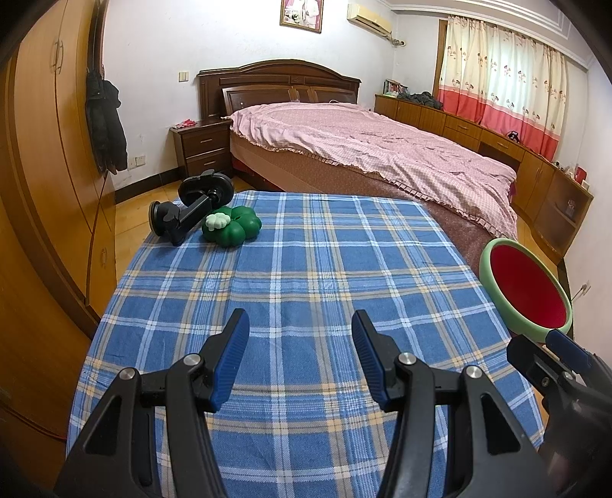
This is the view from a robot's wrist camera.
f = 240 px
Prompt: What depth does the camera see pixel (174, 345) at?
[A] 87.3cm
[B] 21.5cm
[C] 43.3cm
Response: B

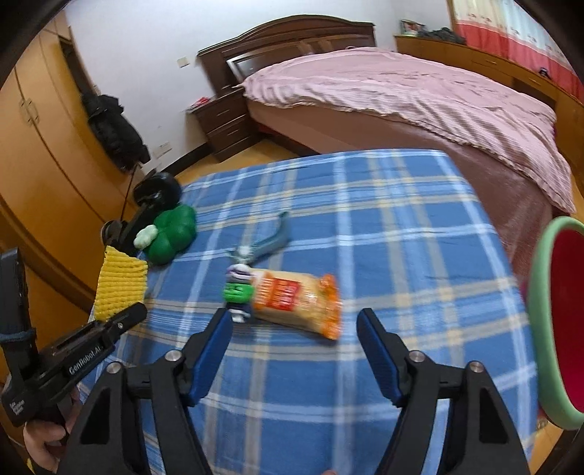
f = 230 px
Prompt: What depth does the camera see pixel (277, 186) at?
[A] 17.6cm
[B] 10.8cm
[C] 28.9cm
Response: C

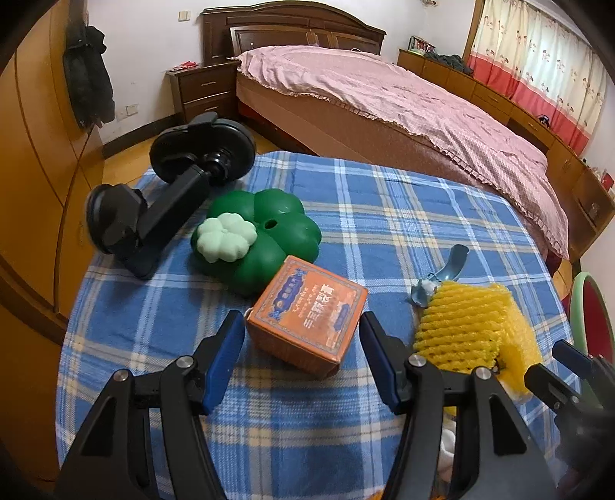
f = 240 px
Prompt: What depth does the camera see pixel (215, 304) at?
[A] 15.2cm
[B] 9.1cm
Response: A

